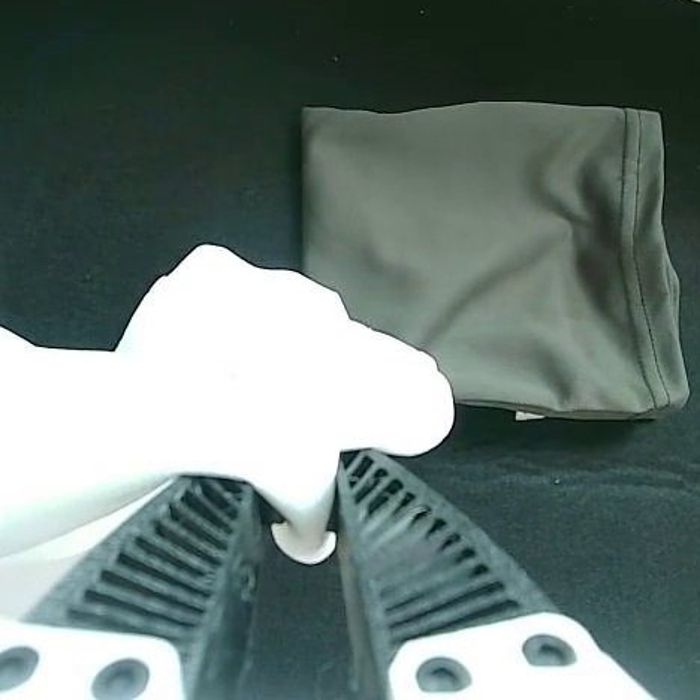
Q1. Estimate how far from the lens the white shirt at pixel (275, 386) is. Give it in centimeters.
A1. Roughly 12.5 centimeters

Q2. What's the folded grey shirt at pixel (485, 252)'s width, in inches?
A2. Roughly 6.7 inches

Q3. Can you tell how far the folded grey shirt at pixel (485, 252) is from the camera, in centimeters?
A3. Roughly 31.3 centimeters

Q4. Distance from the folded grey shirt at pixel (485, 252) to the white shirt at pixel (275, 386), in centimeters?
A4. Roughly 21.0 centimeters

